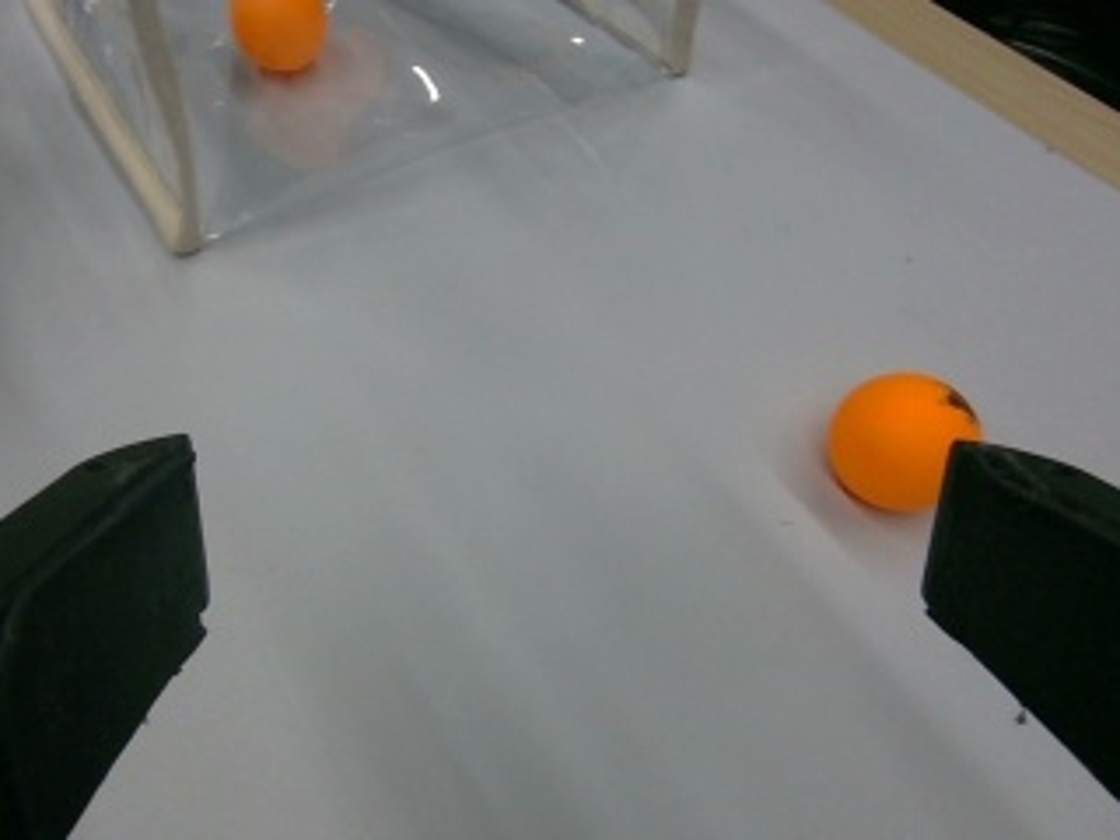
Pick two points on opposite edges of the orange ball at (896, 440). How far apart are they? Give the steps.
Physical size ≈ 3.7 cm
Opposite edges: (859, 495), (936, 383)
Size in the image = √((936 − 859)² + (495 − 383)²) = 136 px
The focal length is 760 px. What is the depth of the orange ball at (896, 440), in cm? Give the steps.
Depth = focal length × physical size / size in the image = 760 × 3.7 / 136 = 20.7 cm
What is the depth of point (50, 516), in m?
0.069
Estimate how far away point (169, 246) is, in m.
0.268
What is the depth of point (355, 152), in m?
0.305
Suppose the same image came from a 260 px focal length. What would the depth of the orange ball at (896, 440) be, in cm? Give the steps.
Depth = focal length × physical size / size in the image = 260 × 3.7 / 136 = 7.1 cm
